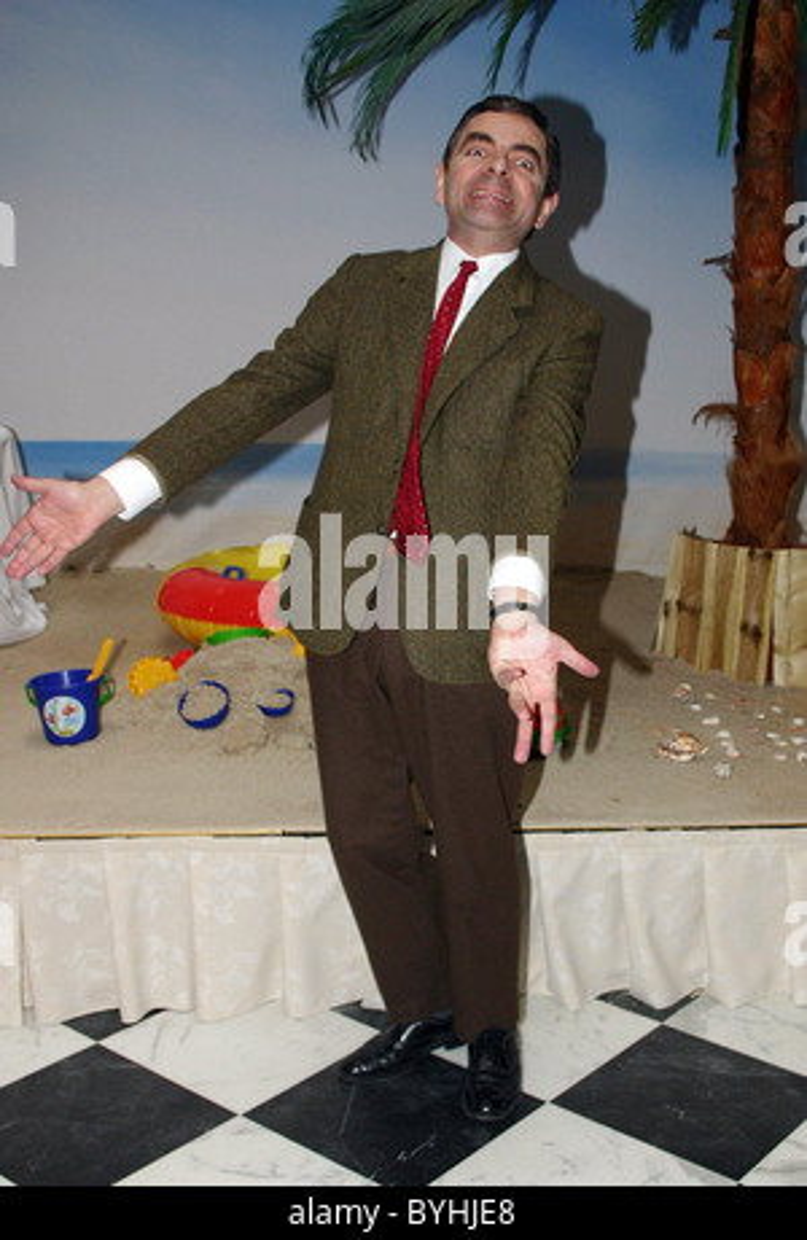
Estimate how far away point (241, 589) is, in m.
3.113
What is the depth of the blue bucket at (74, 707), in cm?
239.6
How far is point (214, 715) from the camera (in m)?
2.471
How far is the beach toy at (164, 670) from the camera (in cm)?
270.7
